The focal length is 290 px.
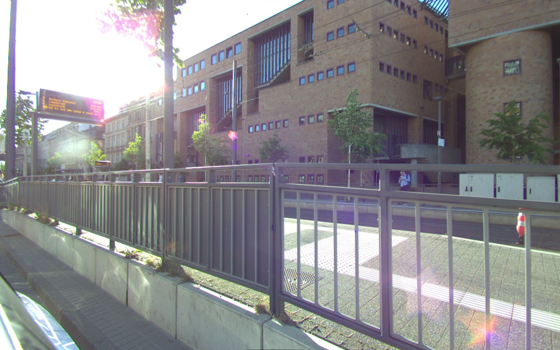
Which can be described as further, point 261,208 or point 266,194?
point 266,194

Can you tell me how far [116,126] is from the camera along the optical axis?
226 ft

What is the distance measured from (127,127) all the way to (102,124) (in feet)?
199

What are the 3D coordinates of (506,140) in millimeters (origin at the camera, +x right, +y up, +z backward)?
(14817, 2115, -18679)

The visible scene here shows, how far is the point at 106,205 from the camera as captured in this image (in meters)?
3.82

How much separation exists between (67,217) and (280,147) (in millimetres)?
26263

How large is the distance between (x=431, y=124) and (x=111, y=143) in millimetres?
68215

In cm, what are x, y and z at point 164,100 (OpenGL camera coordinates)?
(-119, 76, -312)

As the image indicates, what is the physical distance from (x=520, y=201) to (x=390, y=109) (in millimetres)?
20024

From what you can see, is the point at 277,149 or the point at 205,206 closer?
the point at 205,206

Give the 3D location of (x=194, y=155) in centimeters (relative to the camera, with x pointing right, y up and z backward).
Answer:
(-1491, 330, -5315)

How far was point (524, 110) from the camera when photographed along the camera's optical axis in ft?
74.4

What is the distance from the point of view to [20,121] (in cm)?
1427

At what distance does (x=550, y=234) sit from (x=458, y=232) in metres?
2.13

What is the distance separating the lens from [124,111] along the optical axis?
64193 millimetres

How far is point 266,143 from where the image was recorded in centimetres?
3065

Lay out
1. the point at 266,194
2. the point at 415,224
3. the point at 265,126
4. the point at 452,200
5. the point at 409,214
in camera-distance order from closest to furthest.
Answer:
the point at 415,224, the point at 409,214, the point at 452,200, the point at 266,194, the point at 265,126

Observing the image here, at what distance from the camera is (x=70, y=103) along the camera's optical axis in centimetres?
861

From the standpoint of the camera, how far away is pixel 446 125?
37.9 m

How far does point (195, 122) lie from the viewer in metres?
49.0

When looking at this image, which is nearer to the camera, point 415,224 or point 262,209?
point 415,224

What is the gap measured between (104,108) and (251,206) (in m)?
8.67

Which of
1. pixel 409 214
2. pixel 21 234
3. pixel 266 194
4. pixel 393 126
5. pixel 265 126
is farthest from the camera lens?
pixel 265 126
